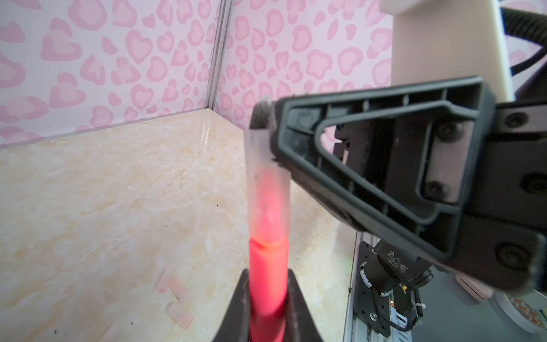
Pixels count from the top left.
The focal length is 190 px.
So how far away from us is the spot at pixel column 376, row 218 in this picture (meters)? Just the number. 0.067
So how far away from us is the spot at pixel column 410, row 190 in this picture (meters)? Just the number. 0.076
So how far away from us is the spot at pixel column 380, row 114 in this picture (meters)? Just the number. 0.065
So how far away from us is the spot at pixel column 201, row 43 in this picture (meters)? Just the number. 0.680
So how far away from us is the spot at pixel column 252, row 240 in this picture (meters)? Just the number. 0.071
